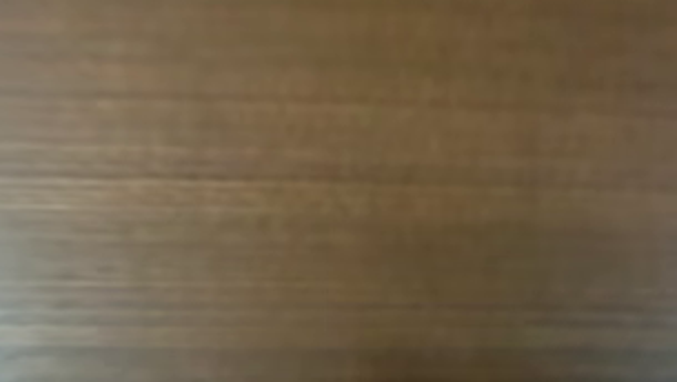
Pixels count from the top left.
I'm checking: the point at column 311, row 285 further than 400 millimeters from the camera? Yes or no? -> no
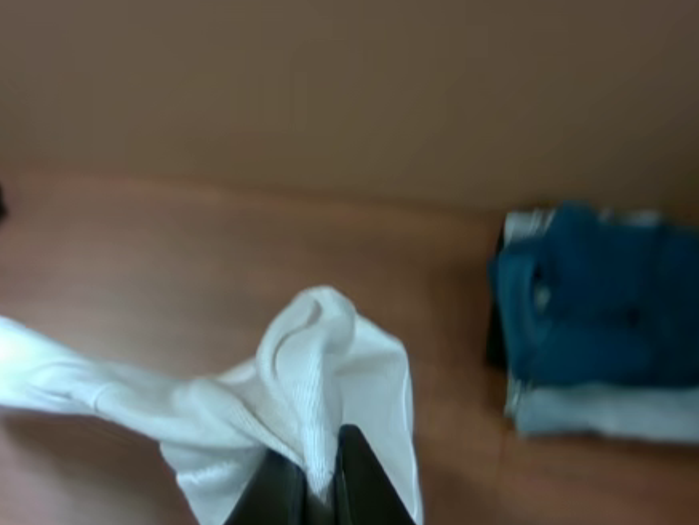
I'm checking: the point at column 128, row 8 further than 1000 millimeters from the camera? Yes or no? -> no
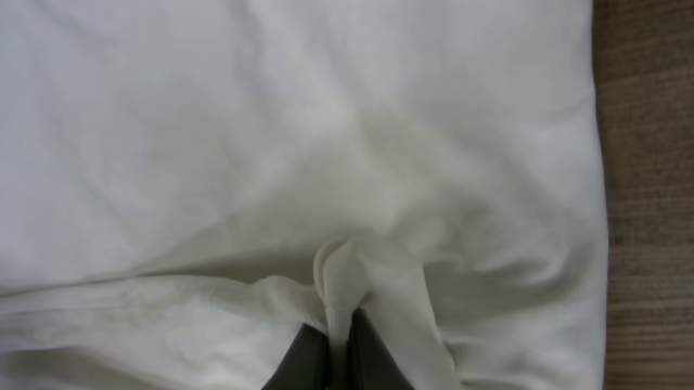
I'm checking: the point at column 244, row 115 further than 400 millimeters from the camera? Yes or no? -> no
